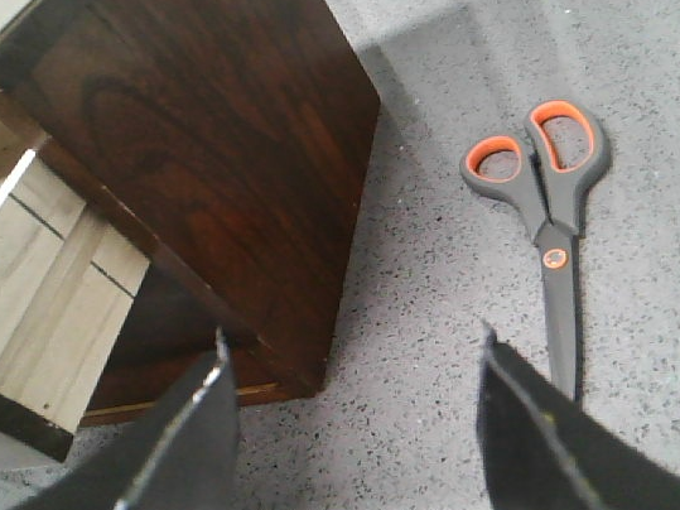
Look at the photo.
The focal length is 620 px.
- Where along the depth axis is the spot at [323, 42], counting from the camera, in centimetres?
= 39.7
- The spot at [615, 210] and the spot at [95, 472]: distance, in centimetres?
= 27.5
- Which is nearer in depth, the spot at [95, 472] or the spot at [615, 210]?
= spot at [95, 472]
